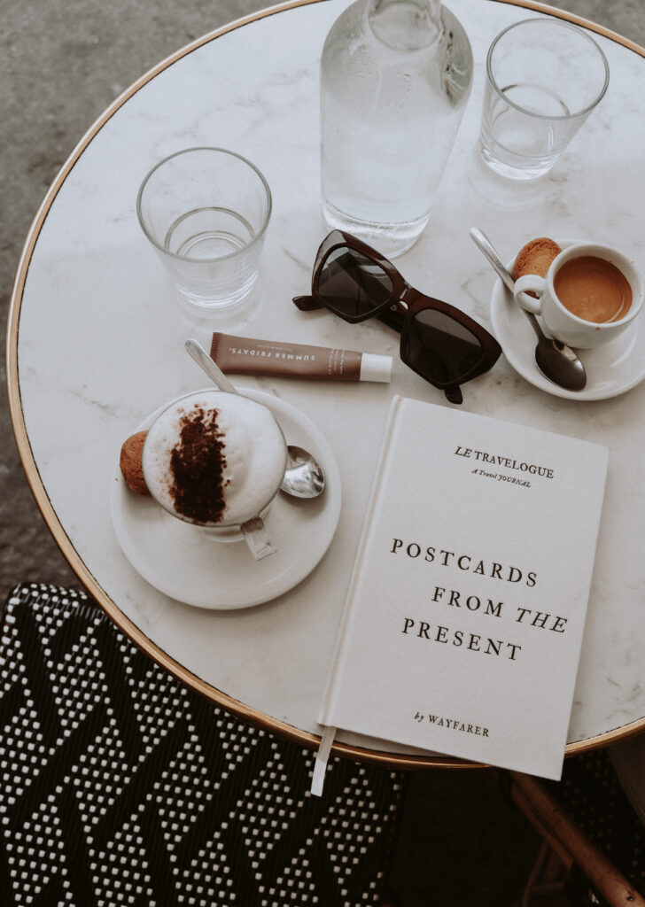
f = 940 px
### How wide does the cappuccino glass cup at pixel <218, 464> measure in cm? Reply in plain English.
I'd say 8.2 cm.

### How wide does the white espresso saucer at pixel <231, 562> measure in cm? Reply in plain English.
I'd say 13.8 cm.

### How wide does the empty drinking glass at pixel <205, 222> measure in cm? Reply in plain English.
I'd say 8.7 cm.

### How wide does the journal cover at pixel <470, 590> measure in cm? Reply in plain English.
I'd say 14.5 cm.

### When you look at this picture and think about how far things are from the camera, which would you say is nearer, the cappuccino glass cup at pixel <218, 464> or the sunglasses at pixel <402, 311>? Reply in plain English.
the cappuccino glass cup

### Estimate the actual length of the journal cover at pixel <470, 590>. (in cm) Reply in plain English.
I make the journal cover at pixel <470, 590> about 20.9 cm.

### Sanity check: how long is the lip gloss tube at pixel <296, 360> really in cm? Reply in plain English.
I'd say 12.2 cm.

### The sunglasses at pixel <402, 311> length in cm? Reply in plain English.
Roughly 14.0 cm.

